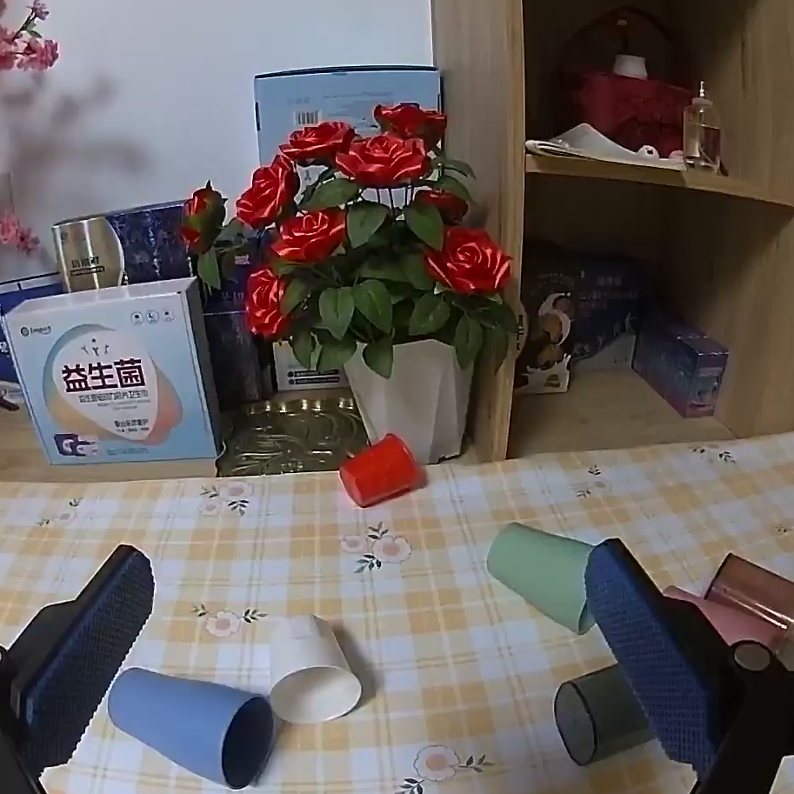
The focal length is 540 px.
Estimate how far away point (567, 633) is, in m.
0.39
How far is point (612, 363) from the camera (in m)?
0.88
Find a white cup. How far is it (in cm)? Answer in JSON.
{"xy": [315, 687], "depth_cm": 32.8}
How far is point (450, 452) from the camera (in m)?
0.65
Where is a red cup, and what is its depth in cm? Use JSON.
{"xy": [382, 471], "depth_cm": 54.3}
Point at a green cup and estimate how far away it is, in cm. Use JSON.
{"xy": [542, 565], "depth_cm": 39.7}
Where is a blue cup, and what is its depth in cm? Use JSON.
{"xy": [213, 730], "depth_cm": 26.1}
